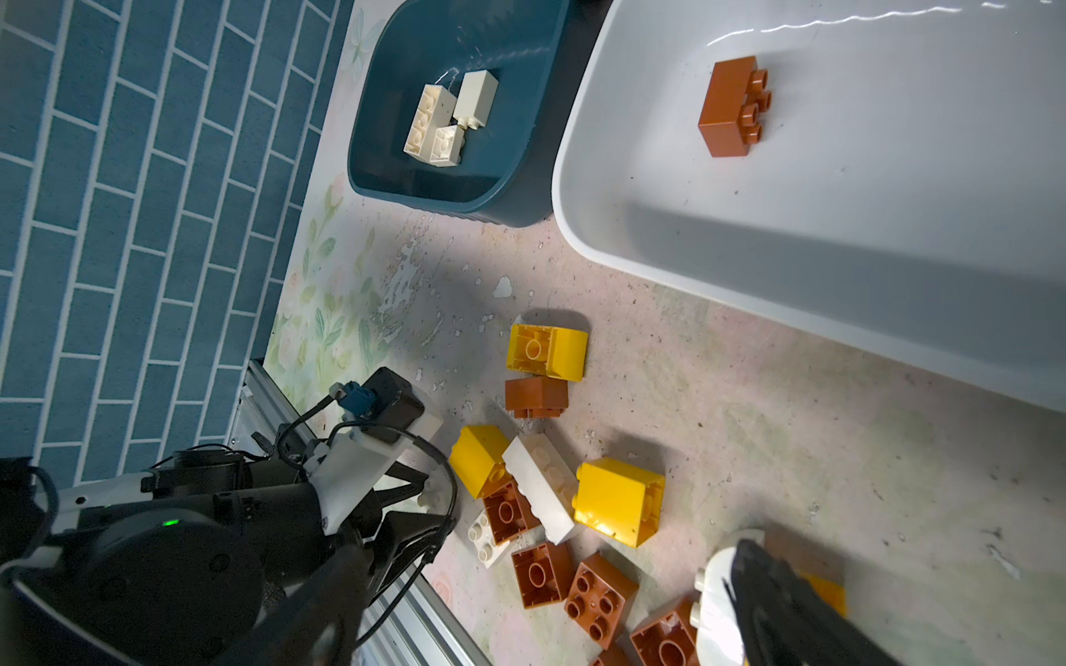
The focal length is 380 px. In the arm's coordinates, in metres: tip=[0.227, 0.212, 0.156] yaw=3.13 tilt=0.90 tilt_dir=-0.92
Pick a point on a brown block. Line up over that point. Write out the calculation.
Brown block: at (536, 397)
Going straight down, the gripper lands at: (696, 490)
Offset right in the picture ~ -0.087 m
Offset up in the picture ~ 0.050 m
Picture right, in the arm's axes = (cos(yaw), sin(yaw)) = (cos(3.13), sin(3.13)) = (-1.000, 0.012)
Picture up, in the arm's axes = (-sin(yaw), cos(yaw)) = (-0.012, -1.000)
Move = offset right * picture right + offset up * picture up = -0.087 * (-1.000, 0.012) + 0.050 * (-0.012, -1.000) = (0.086, -0.051) m
New position = tip + move = (0.227, 0.212) + (0.086, -0.051) = (0.313, 0.161) m
Length of the move = sqrt(0.086**2 + (-0.051)**2) = 0.100 m
Already lined up (within 0.02 m)? 0.100 >= 0.02, so no
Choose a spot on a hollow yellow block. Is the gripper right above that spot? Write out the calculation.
Hollow yellow block: at (547, 350)
Going straight down, the gripper lands at: (696, 490)
Offset right in the picture ~ -0.081 m
Offset up in the picture ~ 0.079 m
Picture right, in the arm's axes = (cos(yaw), sin(yaw)) = (cos(3.13), sin(3.13)) = (-1.000, 0.012)
Picture up, in the arm's axes = (-sin(yaw), cos(yaw)) = (-0.012, -1.000)
Move = offset right * picture right + offset up * picture up = -0.081 * (-1.000, 0.012) + 0.079 * (-0.012, -1.000) = (0.080, -0.080) m
New position = tip + move = (0.227, 0.212) + (0.080, -0.080) = (0.307, 0.132) m
Length of the move = sqrt(0.080**2 + (-0.080)**2) = 0.113 m
Lined up (within 0.02 m)? 0.113 >= 0.02, so no
